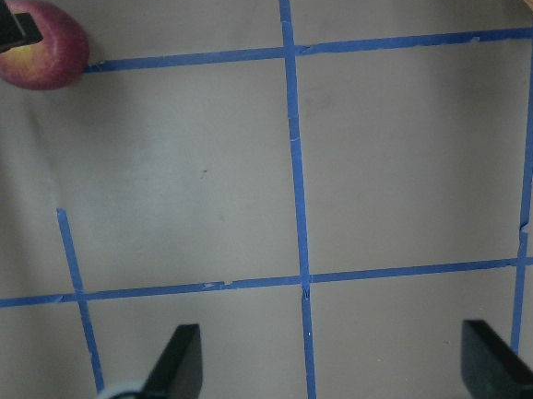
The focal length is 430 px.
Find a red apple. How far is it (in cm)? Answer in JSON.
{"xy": [48, 64], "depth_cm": 34.5}
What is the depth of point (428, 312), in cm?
48.0
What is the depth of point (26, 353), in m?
0.480
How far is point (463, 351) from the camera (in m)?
0.144
